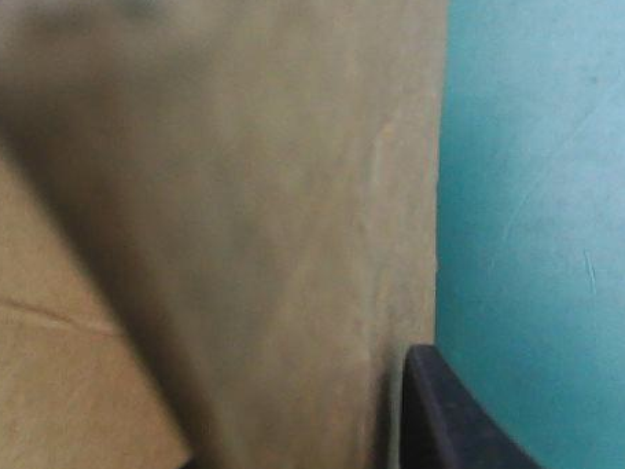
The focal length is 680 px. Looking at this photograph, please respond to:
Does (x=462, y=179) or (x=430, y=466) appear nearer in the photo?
(x=430, y=466)

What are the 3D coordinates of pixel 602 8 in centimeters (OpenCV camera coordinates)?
(9.1, -7.1, 20.7)

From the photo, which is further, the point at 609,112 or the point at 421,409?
the point at 609,112

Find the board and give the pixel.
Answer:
(287,260)

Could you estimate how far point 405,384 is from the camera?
10.8cm

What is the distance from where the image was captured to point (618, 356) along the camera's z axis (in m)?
0.20

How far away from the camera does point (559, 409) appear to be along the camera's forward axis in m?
0.20

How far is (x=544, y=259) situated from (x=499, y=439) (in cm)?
12.8

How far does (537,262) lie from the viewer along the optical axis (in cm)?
20.5

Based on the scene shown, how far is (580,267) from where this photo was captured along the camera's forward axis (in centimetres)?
20.2

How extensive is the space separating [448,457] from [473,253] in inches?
5.30

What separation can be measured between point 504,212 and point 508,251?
1.2 cm

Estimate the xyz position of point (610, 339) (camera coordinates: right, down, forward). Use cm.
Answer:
(8.8, 3.1, 19.7)

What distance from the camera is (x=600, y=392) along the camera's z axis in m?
0.20

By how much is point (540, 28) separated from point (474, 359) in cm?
10.7

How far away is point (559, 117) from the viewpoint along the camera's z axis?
0.681 ft

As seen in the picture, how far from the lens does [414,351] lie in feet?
0.38
